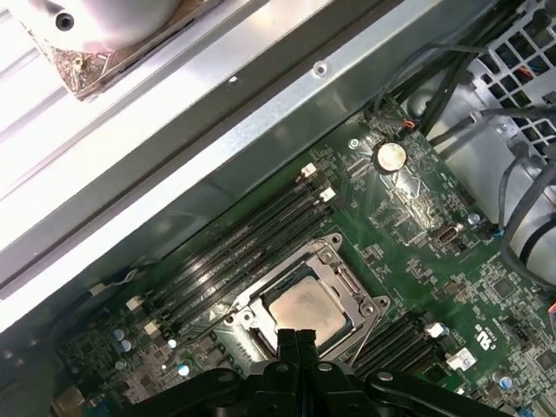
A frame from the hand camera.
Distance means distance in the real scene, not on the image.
Input: Distance from the spot at (x=356, y=338) to the spot at (x=378, y=340)?
Output: That's roughly 1.5cm.
Input: Distance from the spot at (x=88, y=54) to the spot at (x=508, y=332)?
Output: That's roughly 37.4cm.
Input: Distance from the spot at (x=246, y=178) to the spot at (x=302, y=312)?
Output: That's roughly 10.0cm.
Input: Tell me how far into the scene the spot at (x=378, y=340) sits, measured from the camera.
Output: Approximately 23.8cm.
